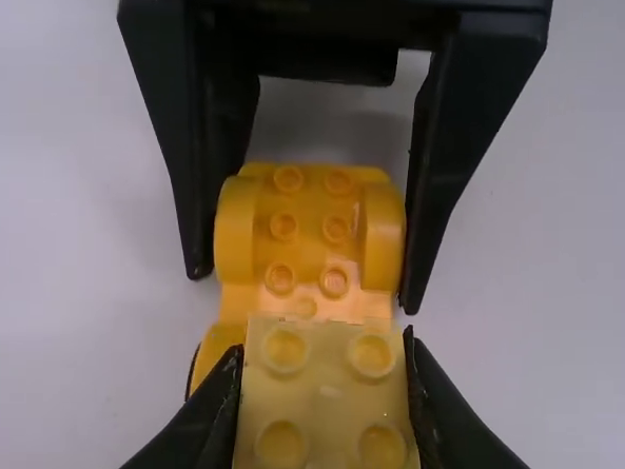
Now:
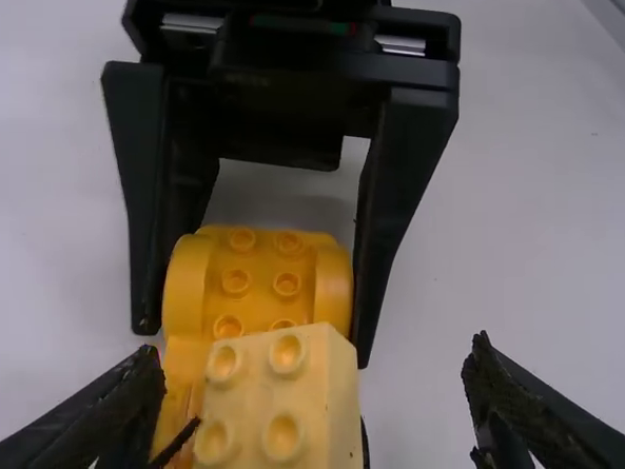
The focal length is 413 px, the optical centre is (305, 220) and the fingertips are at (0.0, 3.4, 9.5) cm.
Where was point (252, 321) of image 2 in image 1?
[303, 268]
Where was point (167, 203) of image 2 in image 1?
[205, 148]
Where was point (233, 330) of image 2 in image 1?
[284, 276]
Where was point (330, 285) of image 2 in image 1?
[381, 232]
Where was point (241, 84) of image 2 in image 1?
[277, 11]
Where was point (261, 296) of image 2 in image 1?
[311, 242]
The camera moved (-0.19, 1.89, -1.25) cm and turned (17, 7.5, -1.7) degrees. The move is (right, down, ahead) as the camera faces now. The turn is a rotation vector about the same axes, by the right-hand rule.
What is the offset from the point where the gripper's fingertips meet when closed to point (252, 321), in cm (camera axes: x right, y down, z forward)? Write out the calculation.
In image 1: (303, 268)
Lens distortion: small
Corrected for the turn = (303, 268) rotated by (-17, -7.5, 1.7) degrees = (242, 401)
Parallax in y = 401 - 321 = 80 px
Pixels from centre = 401 - 220 = 181 px
Depth = (focal length * move down - pixels from centre * move ahead) / parallax = (413 * 1.89 - 181 * (-1.25)) / 80 = (780.57 - (-226.25)) / 80 = 1006.82 / 80 = 12.6 cm
Right of the camera = (x - centre x) * depth / focal length = (252 - 305) * 12.6 / 413 = -1.6 cm
Down from the camera = (y - centre y) * depth / focal length = (321 - 220) * 12.6 / 413 = 3.1 cm
From the fingertips = (right, down, depth) - fingertips = (-1.6, 3.1, 12.6) - (0.0, 3.4, 9.5) = (-1.6, -0.3, 3.1) cm
Would closing now pinch that exact spot? no
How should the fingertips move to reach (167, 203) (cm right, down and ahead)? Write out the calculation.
In image 1: (205, 148)
Lens distortion: small
Corrected for the turn = (205, 148) rotated by (-17, -7.5, 1.7) degrees = (147, 267)
Parallax in y = 267 - 203 = 64 px
Pixels from centre = 267 - 220 = 47 px
Depth = (focal length * move down - pixels from centre * move ahead) / parallax = (413 * 1.89 - 47 * (-1.25)) / 64 = (780.57 - (-58.75)) / 64 = 839.32 / 64 = 13.1 cm
Right of the camera = (x - centre x) * depth / focal length = (167 - 305) * 13.1 / 413 = -4.4 cm
Down from the camera = (y - centre y) * depth / focal length = (203 - 220) * 13.1 / 413 = -0.5 cm
From the fingertips = (right, down, depth) - fingertips = (-4.4, -0.5, 13.1) - (0.0, 3.4, 9.5) = (-4.4, -3.9, 3.6) cm
Would closing now pinch that exact spot? no
